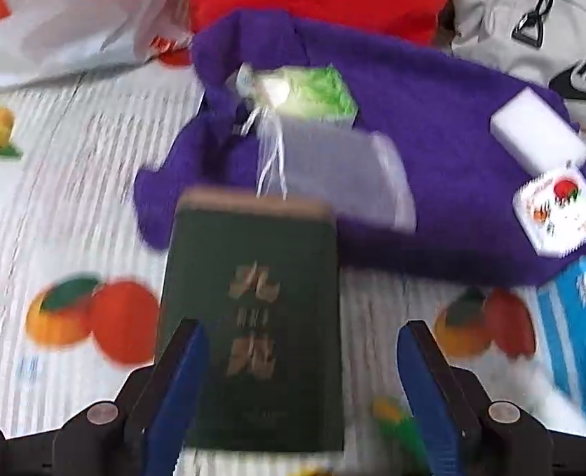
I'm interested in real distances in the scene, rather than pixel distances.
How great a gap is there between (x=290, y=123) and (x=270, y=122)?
1.3cm

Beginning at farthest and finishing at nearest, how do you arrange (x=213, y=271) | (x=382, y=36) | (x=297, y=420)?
(x=382, y=36) > (x=213, y=271) > (x=297, y=420)

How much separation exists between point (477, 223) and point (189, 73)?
25.9 cm

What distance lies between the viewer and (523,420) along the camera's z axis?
7.2 cm

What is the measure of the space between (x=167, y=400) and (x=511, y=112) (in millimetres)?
351

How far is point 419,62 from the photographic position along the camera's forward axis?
35.7cm

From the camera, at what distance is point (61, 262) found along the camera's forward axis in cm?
23.5

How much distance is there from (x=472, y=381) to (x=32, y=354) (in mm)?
223

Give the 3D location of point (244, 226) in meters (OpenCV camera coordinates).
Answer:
(-0.022, -0.005, 0.197)

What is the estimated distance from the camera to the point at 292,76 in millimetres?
305

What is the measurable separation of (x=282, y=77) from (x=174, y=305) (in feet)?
0.646

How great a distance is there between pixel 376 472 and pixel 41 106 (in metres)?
0.349

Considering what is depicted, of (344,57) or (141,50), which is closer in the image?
(141,50)

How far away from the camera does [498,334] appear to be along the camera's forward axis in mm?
261

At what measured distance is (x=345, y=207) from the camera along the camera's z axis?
260mm

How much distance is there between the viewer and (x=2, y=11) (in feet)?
0.682

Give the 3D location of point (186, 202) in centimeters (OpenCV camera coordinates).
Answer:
(-5.1, -1.6, 20.0)

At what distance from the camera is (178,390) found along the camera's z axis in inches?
3.66

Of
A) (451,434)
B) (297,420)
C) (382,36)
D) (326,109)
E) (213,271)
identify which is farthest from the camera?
(382,36)

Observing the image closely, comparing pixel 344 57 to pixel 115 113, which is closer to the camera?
pixel 115 113

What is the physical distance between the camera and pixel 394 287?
0.266m

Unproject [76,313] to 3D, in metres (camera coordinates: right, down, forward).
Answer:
(-0.124, 0.044, 0.223)

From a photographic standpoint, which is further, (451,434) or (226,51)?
(226,51)
